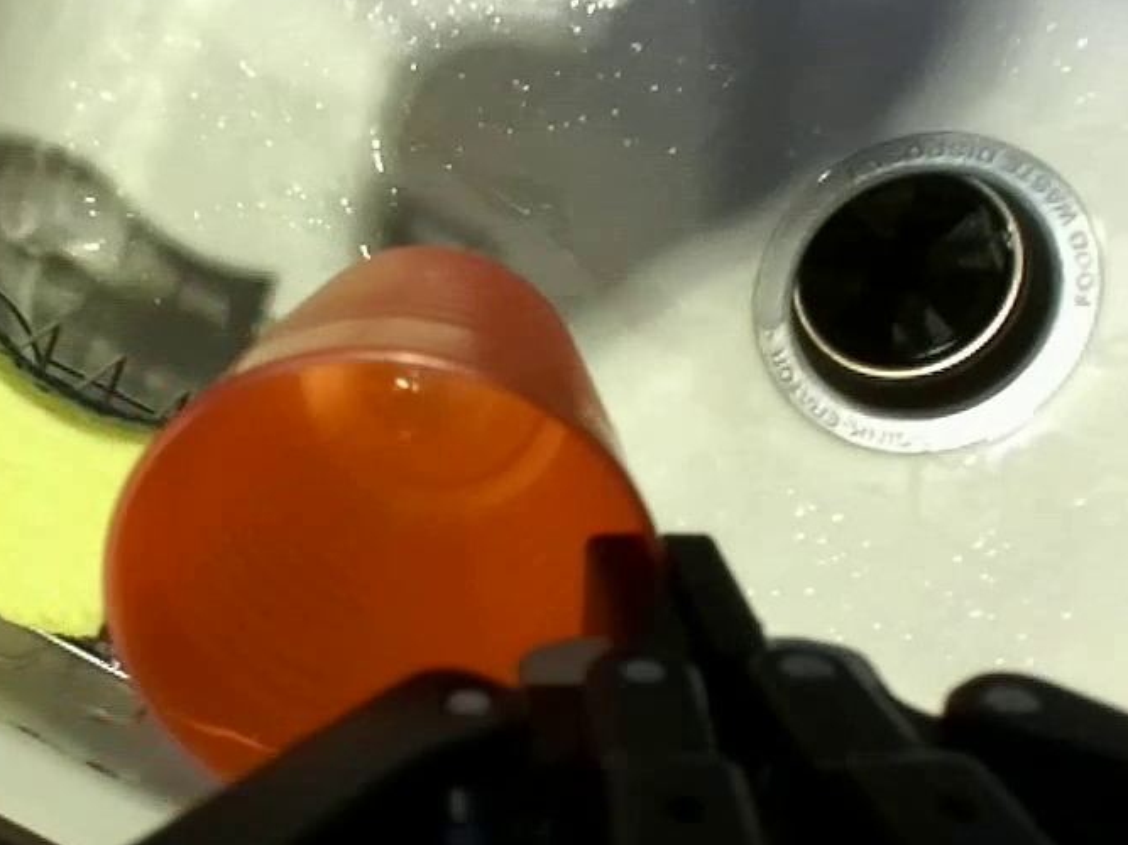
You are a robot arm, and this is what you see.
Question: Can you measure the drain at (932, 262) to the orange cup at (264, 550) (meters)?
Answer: 0.324

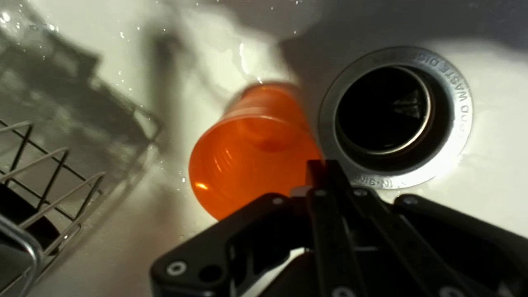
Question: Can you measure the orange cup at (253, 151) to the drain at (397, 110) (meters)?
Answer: 0.120

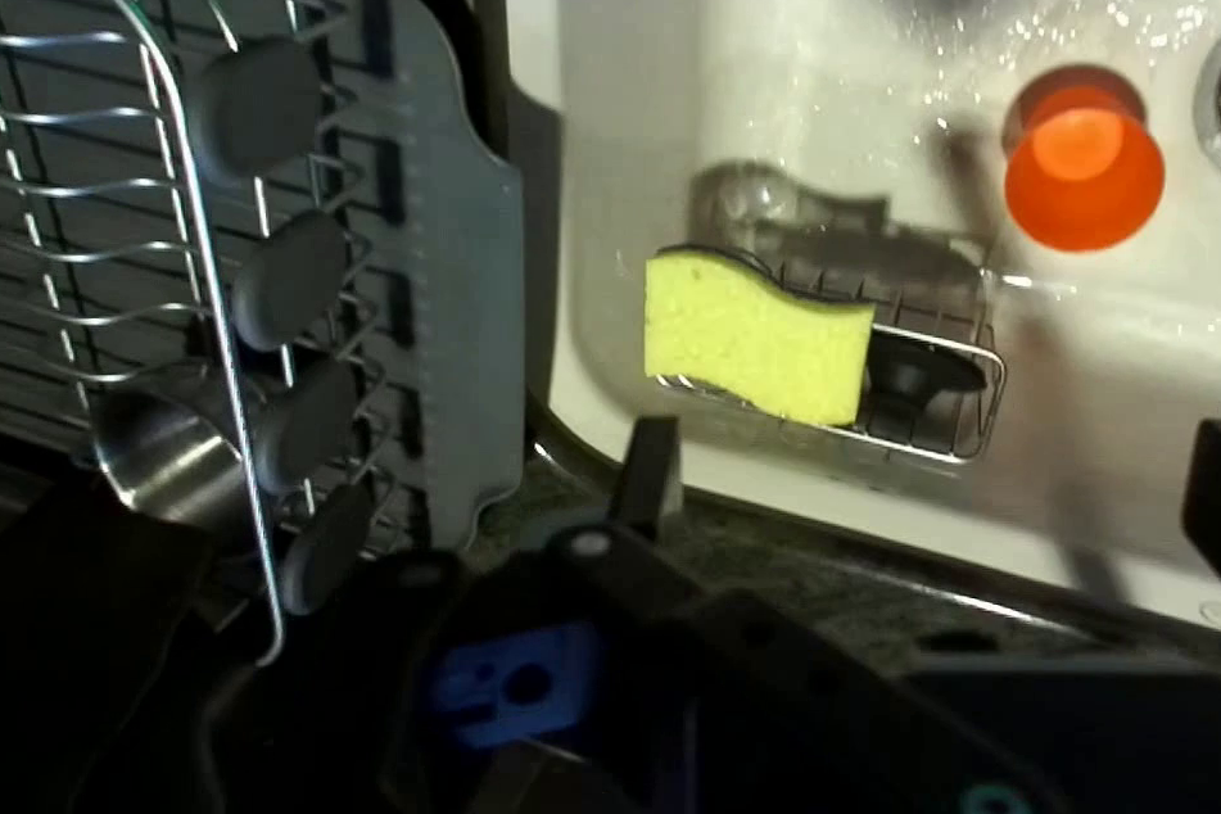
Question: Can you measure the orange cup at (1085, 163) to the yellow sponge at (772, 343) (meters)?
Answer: 0.199

